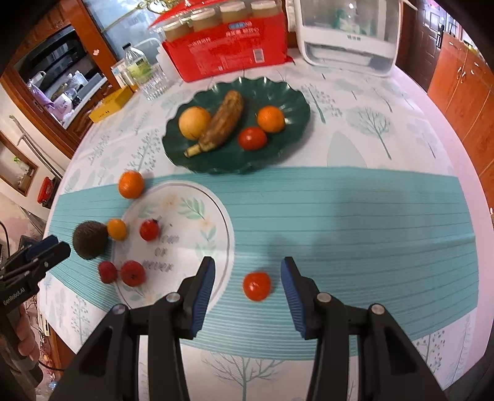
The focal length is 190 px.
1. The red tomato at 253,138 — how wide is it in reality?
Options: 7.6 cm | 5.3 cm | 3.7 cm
3.7 cm
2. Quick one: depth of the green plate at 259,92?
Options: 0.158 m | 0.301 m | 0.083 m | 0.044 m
0.301 m
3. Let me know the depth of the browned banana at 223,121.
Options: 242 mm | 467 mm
242 mm
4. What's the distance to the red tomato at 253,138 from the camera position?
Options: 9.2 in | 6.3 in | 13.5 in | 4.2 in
9.2 in
